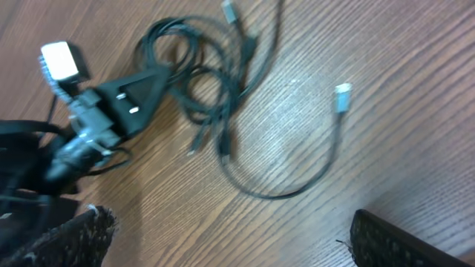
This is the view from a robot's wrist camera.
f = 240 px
**Question:** In the image from the wrist camera, what shift lines the gripper up on the small plug near (344, 88), in meters? A rough figure will do. Answer in a sentence.
**Answer:** Aiming the tool tip at the small plug near (344, 88) without moving forward requires 0.12 metres right and 0.00 metres up.

**Question:** How far forward must the end effector still travel before its fingertips come level with the small plug near (344, 88), in meters? A rough figure will do. Answer in a sentence.
**Answer:** The forward distance from the fingertips along the tool axis to the small plug near (344, 88) is 0.19 metres.

